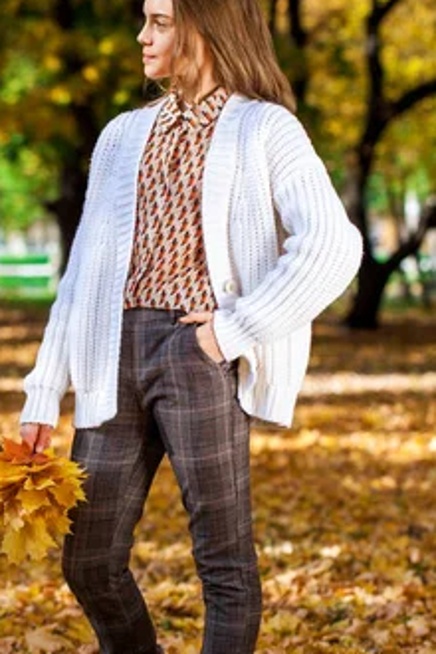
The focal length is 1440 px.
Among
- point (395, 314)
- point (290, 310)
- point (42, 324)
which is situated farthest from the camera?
point (395, 314)

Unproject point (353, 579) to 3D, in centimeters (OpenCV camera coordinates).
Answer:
(63, 118, 676)

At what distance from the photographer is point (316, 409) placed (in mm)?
13565

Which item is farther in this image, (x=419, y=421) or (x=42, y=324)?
(x=42, y=324)

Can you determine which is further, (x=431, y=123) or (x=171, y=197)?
(x=431, y=123)

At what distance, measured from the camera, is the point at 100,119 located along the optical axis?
66.3 feet

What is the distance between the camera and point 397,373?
1732 cm

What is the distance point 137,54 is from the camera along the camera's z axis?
17989 mm

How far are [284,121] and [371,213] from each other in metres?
70.8

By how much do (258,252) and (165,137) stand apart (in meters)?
0.43

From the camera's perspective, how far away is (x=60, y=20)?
1975cm

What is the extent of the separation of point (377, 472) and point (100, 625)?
6.42 m

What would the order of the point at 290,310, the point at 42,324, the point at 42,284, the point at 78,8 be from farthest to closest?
the point at 42,284 → the point at 42,324 → the point at 78,8 → the point at 290,310

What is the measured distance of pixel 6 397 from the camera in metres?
13.9

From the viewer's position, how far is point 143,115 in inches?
154

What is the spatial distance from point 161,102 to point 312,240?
2.29 ft

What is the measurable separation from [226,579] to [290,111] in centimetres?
122

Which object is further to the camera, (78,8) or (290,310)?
(78,8)

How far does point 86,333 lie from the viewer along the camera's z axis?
147 inches

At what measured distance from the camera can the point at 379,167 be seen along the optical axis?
3575cm

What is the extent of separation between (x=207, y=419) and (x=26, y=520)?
519mm

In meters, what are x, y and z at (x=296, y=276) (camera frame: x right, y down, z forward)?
(0.19, -0.12, 3.44)

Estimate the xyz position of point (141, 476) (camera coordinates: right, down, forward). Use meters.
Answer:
(-0.20, 0.39, 3.78)
